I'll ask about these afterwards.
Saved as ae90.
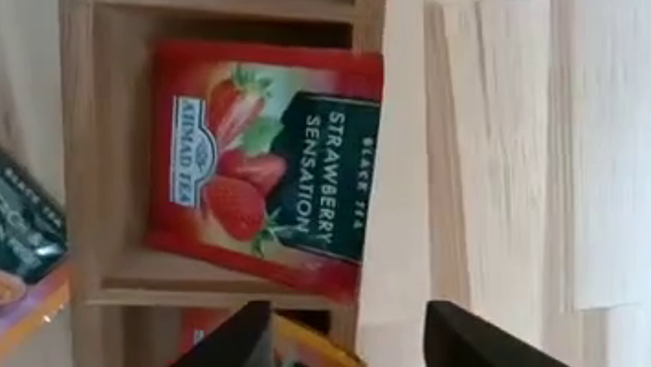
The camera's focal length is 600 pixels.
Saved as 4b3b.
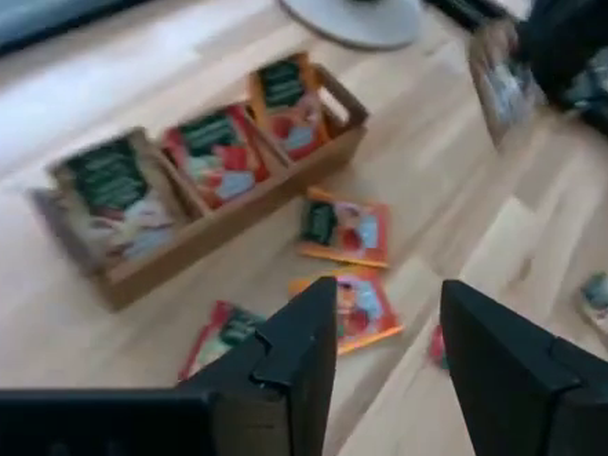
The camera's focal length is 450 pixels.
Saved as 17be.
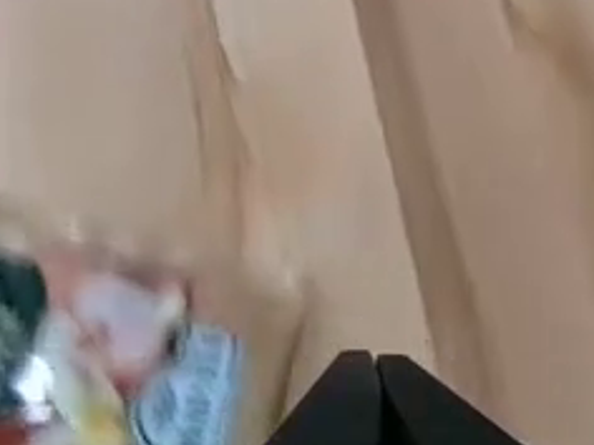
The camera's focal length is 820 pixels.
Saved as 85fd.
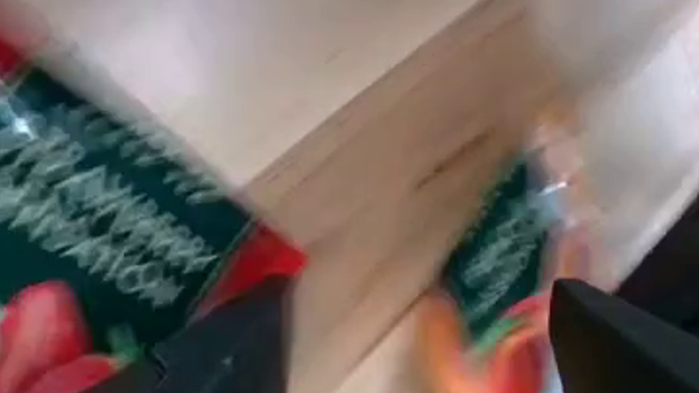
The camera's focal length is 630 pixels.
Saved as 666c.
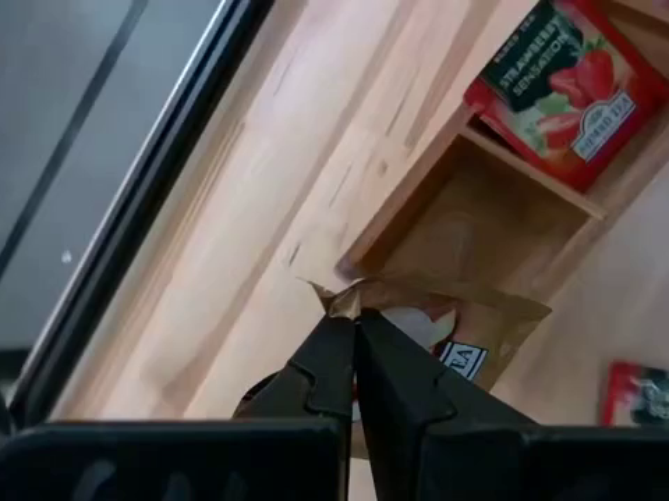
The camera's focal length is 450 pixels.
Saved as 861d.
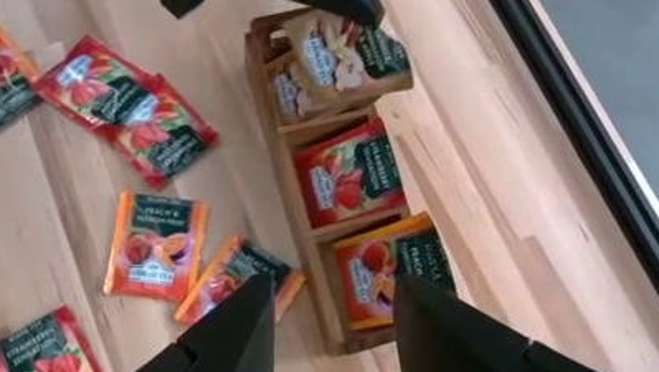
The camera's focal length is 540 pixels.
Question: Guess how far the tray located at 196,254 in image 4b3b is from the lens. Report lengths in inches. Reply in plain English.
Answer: From where the picture was taken, the tray located at 196,254 in image 4b3b is about 13.3 in away.

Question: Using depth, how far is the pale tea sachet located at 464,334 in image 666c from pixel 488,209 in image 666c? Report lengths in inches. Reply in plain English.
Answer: From the pale tea sachet located at 464,334 in image 666c to pixel 488,209 in image 666c it is 5.0 in.

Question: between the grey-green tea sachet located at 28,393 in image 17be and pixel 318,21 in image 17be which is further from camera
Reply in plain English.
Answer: Of the grey-green tea sachet located at 28,393 in image 17be and pixel 318,21 in image 17be, the more distant from the viewpoint is pixel 318,21 in image 17be.

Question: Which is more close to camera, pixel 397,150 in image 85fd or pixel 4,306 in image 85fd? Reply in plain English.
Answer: Measured from the camera, the closer of pixel 397,150 in image 85fd and pixel 4,306 in image 85fd is pixel 4,306 in image 85fd.

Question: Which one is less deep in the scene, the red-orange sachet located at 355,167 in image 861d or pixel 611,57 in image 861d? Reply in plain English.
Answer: When the red-orange sachet located at 355,167 in image 861d and pixel 611,57 in image 861d are compared by distance to the camera, the closer is the red-orange sachet located at 355,167 in image 861d.

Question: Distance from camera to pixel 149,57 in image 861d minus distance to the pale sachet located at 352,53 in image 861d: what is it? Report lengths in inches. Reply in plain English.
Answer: Relative to the camera, pixel 149,57 in image 861d is deeper than the pale sachet located at 352,53 in image 861d by 2.9 in.

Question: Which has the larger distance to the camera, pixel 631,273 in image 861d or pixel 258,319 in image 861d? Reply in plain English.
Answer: From the camera's viewpoint, the farther of pixel 631,273 in image 861d and pixel 258,319 in image 861d is pixel 631,273 in image 861d.

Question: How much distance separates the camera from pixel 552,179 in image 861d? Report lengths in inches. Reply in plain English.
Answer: The distance between the lens and pixel 552,179 in image 861d is 17.9 in.

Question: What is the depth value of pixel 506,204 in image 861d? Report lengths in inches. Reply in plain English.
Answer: The photo places pixel 506,204 in image 861d at a depth of 17.4 in.

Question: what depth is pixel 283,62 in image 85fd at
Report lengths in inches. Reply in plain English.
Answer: The depth of pixel 283,62 in image 85fd is 4.2 in.

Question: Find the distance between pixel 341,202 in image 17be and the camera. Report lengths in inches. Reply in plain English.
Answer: The range from the camera to pixel 341,202 in image 17be is 7.3 in.

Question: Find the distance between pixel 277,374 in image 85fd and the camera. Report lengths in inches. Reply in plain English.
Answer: The photo places pixel 277,374 in image 85fd at a depth of 3.8 in.

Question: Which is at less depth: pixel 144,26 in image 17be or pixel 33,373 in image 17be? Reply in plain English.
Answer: Comparing how far pixel 144,26 in image 17be and pixel 33,373 in image 17be are from the camera, the nearer is pixel 33,373 in image 17be.

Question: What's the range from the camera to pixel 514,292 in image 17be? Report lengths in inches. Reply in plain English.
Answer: Pixel 514,292 in image 17be has a depth from the camera of 7.3 in.

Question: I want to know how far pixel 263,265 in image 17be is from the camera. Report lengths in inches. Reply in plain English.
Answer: The distance between the camera and pixel 263,265 in image 17be comes out to 6.8 in.

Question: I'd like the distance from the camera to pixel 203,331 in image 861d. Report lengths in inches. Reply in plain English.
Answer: The range from the camera to pixel 203,331 in image 861d is 3.0 in.

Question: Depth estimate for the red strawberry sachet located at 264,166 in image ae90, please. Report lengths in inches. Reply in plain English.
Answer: The red strawberry sachet located at 264,166 in image ae90 has a depth from the camera of 6.5 in.

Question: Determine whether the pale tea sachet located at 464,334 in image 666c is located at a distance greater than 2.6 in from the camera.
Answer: Yes.

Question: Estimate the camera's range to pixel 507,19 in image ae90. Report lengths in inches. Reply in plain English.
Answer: The camera sees pixel 507,19 in image ae90 at a depth of 8.1 in.

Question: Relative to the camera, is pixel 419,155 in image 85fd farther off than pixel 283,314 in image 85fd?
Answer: Yes.

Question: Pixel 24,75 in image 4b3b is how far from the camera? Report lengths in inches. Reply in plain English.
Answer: In camera coordinates, pixel 24,75 in image 4b3b has a depth of 15.3 in.

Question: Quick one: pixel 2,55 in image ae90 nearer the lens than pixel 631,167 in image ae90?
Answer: Yes.

